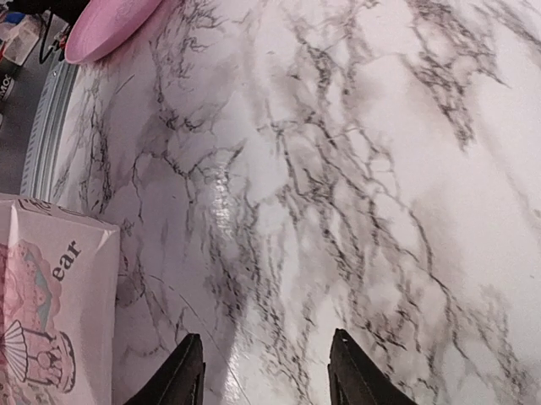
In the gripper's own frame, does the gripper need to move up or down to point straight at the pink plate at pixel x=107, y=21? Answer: up
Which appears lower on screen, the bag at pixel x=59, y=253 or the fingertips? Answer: the fingertips
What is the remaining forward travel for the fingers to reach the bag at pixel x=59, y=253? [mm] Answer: 29 mm
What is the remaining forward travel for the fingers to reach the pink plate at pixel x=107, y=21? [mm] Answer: 330 mm
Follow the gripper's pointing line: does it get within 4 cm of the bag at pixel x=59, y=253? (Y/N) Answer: N
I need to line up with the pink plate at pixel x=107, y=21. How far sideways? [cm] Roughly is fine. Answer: left 22 cm
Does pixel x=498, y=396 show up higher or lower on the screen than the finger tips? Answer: lower
